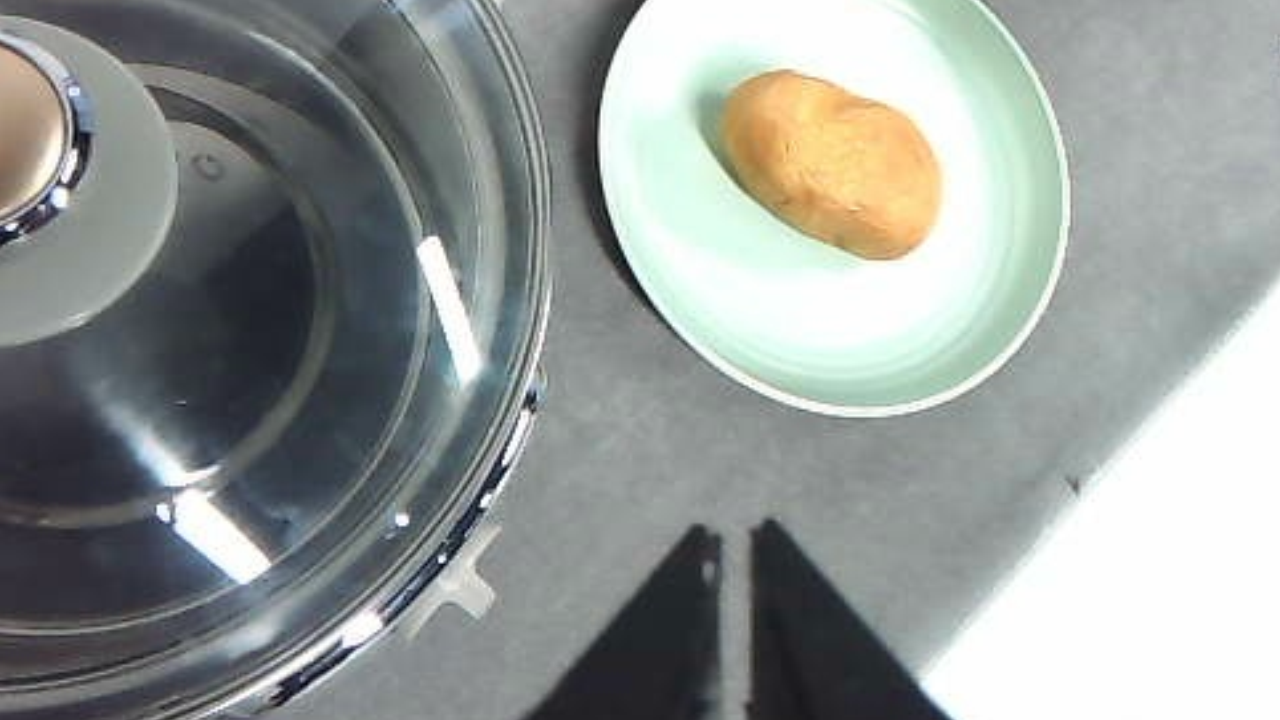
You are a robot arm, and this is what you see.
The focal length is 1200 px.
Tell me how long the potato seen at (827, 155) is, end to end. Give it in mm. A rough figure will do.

92

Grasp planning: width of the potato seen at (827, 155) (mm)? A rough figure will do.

55

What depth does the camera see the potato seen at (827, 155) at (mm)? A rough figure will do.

454

